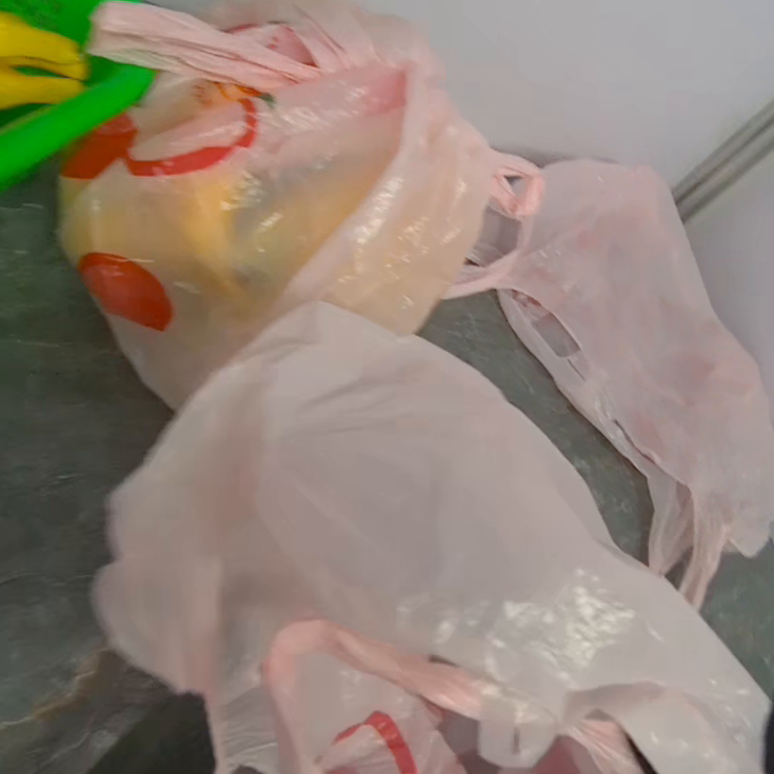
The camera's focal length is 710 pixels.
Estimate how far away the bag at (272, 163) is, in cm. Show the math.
Real span ≈ 21.1 cm
Edges: (59, 230), (452, 107)
Span in the image = sqrt((452 - 59)^2 + (230 - 107)^2) = 412 px
Depth = focal length * real span / span in the image = 710 * 21.1 / 412 = 36.4 cm
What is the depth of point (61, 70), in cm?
36.8
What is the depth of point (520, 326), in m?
0.584
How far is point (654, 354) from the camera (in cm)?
69.1
